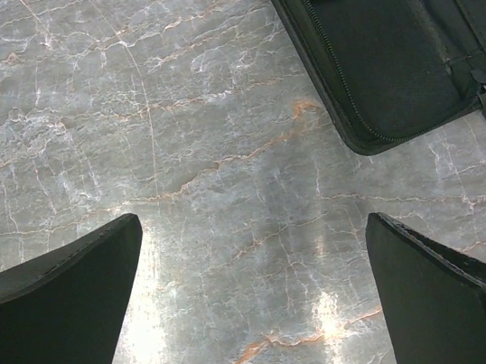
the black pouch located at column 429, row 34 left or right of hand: Right
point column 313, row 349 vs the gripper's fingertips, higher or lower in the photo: Lower
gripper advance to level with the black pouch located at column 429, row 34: 0.148 m
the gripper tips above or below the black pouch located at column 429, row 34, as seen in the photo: Below
